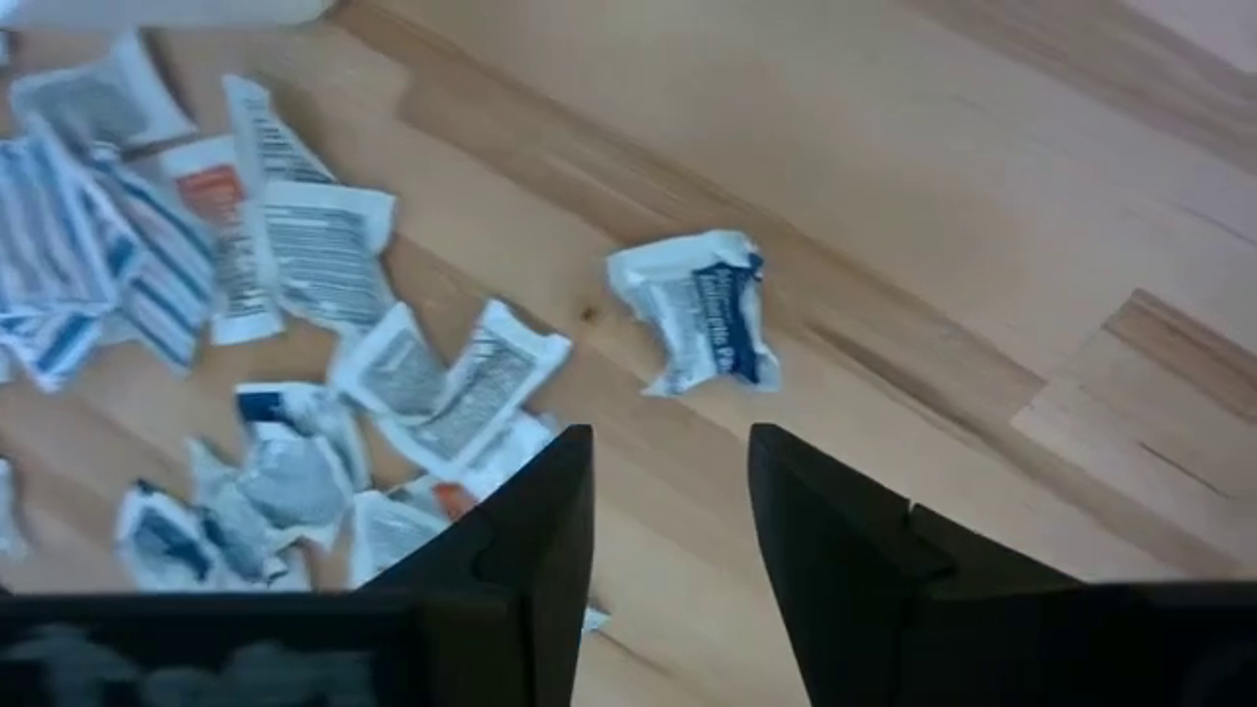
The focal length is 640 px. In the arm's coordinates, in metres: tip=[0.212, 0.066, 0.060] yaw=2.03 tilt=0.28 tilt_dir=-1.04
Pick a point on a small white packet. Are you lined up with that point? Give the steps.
Small white packet: at (688, 277)
Where the gripper would land: (737, 327)
Gap right in the image ~ -0.014 m
Gap up in the image ~ 0.012 m
Image right, in the arm's axes = (cos(yaw), sin(yaw)) = (cos(2.03), sin(2.03)) = (-0.443, 0.896)
Image up, in the arm's axes = (-sin(yaw), cos(yaw)) = (-0.896, -0.443)
Move = gap right * image right + gap up * image up = -0.014 * (-0.443, 0.896) + 0.012 * (-0.896, -0.443) = (-0.005, -0.018) m
New position = tip + move = (0.212, 0.066) + (-0.005, -0.018) = (0.207, 0.048) m
Distance to move = sqrt((-0.005)**2 + (-0.018)**2) = 0.019 m
Lined up (within 0.02 m)? 0.019 < 0.02, so yes
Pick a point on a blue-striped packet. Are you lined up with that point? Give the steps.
Blue-striped packet: at (167, 295)
Where the gripper would land: (737, 327)
Gap right in the image ~ -0.181 m
Gap up in the image ~ -0.003 m
Image right, in the arm's axes = (cos(yaw), sin(yaw)) = (cos(2.03), sin(2.03)) = (-0.443, 0.896)
Image up, in the arm's axes = (-sin(yaw), cos(yaw)) = (-0.896, -0.443)
Move = gap right * image right + gap up * image up = -0.181 * (-0.443, 0.896) + (-0.003) * (-0.896, -0.443) = (0.083, -0.161) m
New position = tip + move = (0.212, 0.066) + (0.083, -0.161) = (0.295, -0.095) m
Distance to move = sqrt(0.083**2 + (-0.161)**2) = 0.181 m
Lined up (within 0.02 m)? 0.181 >= 0.02, so no
